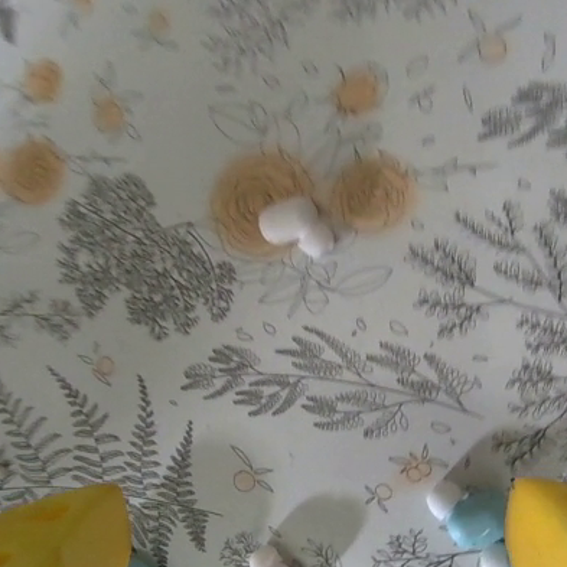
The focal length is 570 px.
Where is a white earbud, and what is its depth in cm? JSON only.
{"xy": [296, 224], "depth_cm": 19.7}
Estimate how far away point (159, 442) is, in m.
0.222
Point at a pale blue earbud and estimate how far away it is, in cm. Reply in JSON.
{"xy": [476, 521], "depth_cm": 17.6}
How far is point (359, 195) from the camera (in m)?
0.204
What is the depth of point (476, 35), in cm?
19.6
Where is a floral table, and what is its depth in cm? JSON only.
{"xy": [538, 124], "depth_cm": 18.9}
